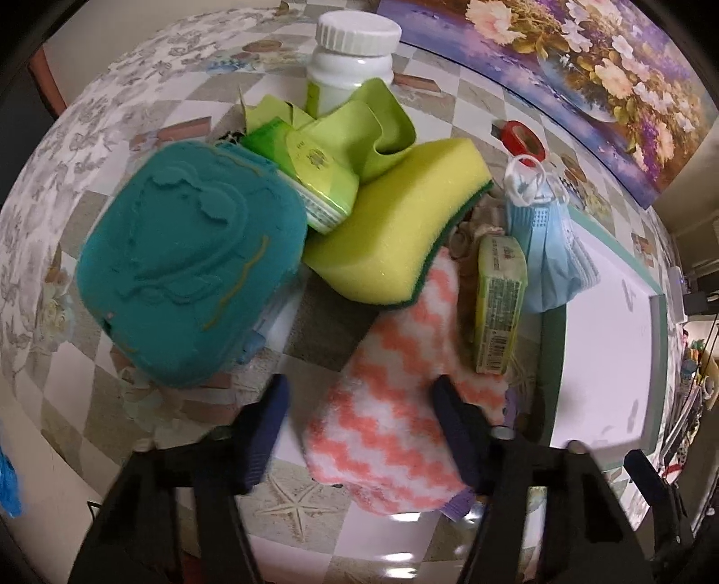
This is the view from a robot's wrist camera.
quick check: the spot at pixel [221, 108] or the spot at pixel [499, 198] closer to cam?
the spot at pixel [499, 198]

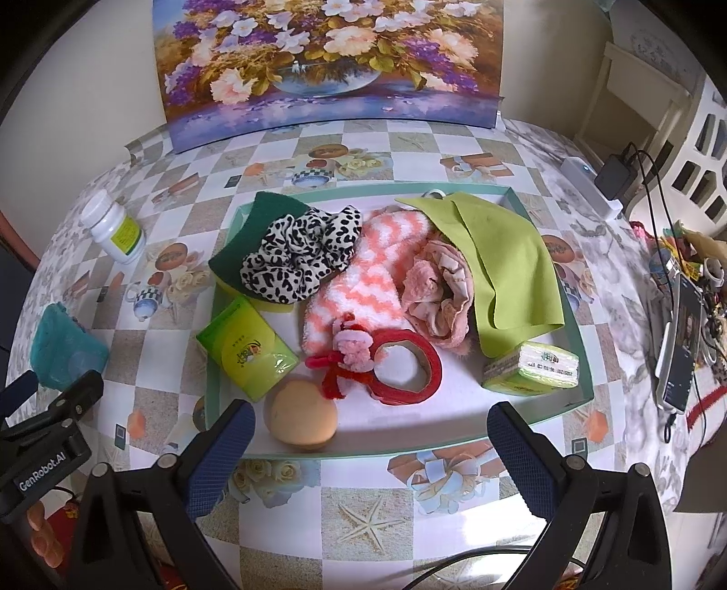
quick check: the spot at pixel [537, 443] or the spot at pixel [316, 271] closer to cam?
the spot at pixel [537, 443]

